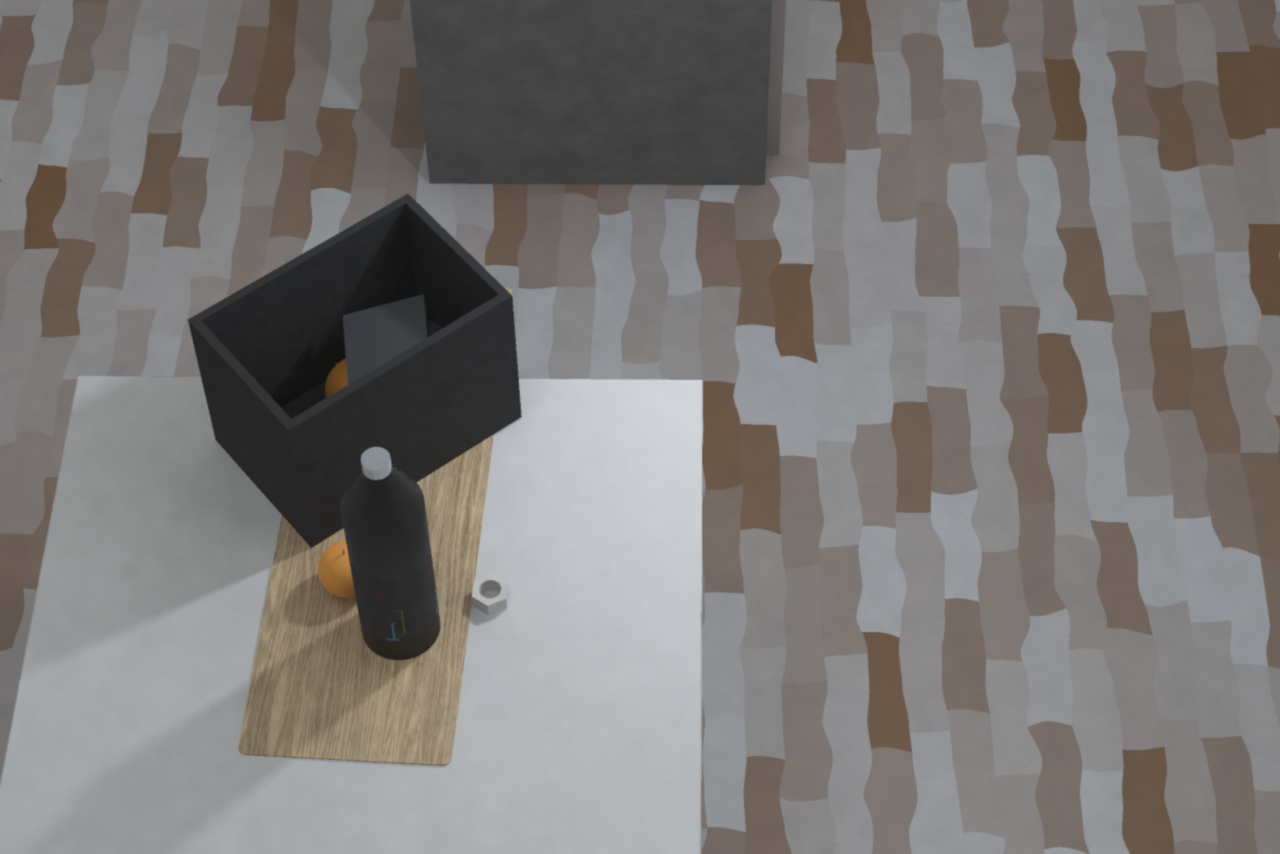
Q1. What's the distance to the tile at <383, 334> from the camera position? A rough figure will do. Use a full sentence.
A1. The camera's distance to the tile at <383, 334> comes out to 299 centimeters.

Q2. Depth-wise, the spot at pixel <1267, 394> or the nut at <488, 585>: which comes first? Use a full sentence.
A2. The spot at pixel <1267, 394> and the nut at <488, 585> differ in depth, and the closer of them is the nut at <488, 585>.

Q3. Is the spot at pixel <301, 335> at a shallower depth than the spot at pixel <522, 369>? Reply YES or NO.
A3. YES.

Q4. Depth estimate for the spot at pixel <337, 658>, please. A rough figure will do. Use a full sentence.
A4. The depth of the spot at pixel <337, 658> is 288 centimeters.

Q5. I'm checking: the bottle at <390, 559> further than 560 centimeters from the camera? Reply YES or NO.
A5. NO.

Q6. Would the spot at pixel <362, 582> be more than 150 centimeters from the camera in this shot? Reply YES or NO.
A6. YES.

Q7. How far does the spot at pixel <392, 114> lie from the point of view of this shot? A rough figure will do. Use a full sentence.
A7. The range from the camera to the spot at pixel <392, 114> is 440 centimeters.

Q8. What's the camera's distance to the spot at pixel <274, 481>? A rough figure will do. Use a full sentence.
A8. The camera's distance to the spot at pixel <274, 481> comes out to 295 centimeters.

